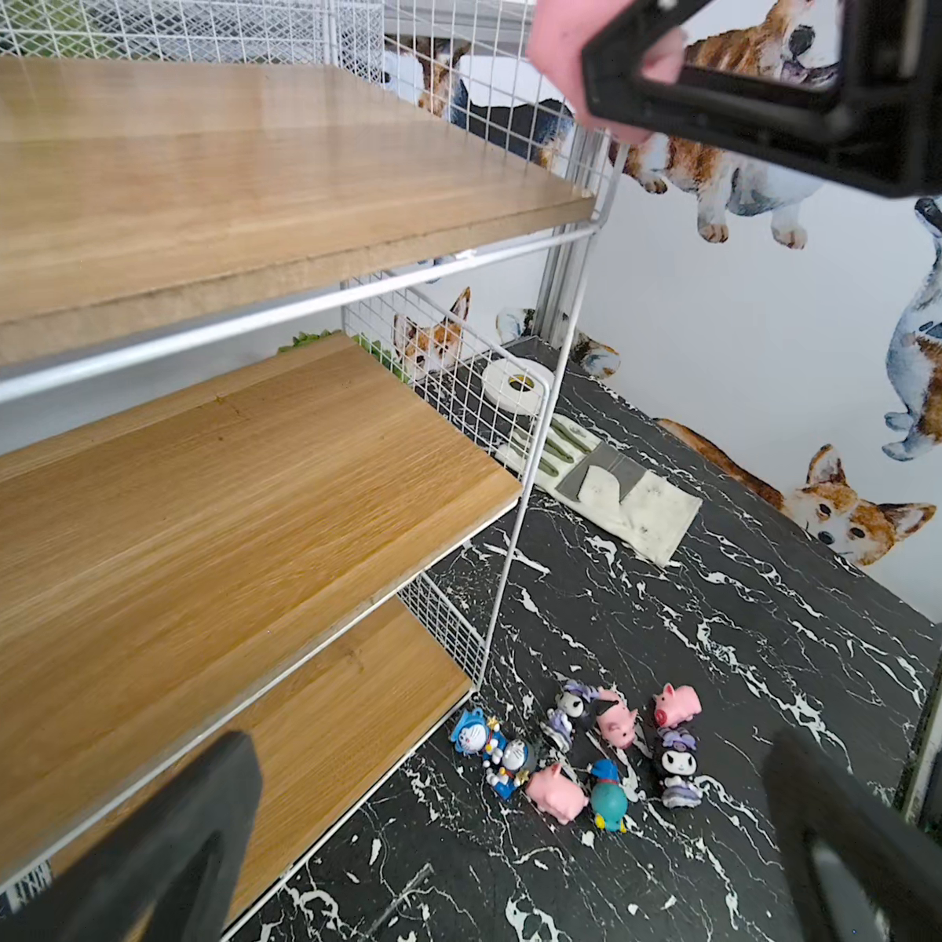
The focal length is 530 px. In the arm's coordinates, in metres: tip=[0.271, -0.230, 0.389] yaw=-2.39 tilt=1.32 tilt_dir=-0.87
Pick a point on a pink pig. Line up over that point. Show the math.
Pink pig: pixel (555, 793)
Spot straight below the gripper: (443, 916)
Offset right in the image: about 0.100 m
Offset up in the image: about 0.111 m
Image right, in the arm's axes = (cos(yaw), sin(yaw)) = (cos(-2.39), sin(-2.39)) = (-0.731, -0.683)
Image up, in the arm's axes = (-sin(yaw), cos(yaw)) = (0.683, -0.731)
Move = offset right * image right + offset up * image up = 0.100 * (-0.731, -0.683) + 0.111 * (0.683, -0.731) = (0.003, -0.149) m
Goal = tip + move = (0.271, -0.230) + (0.003, -0.149) = (0.274, -0.379) m
Length of the move = sqrt(0.003^2 + (-0.149)^2) = 0.149 m
Already lined up (within 0.02 m)? 0.149 >= 0.02, so no
